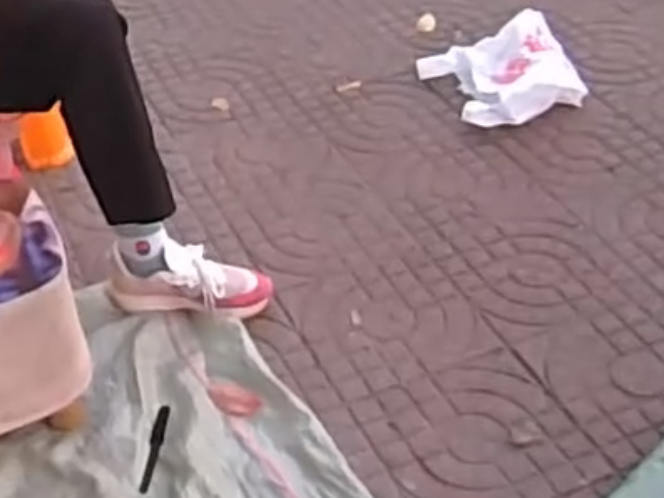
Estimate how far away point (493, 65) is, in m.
1.732
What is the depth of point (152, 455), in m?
1.249
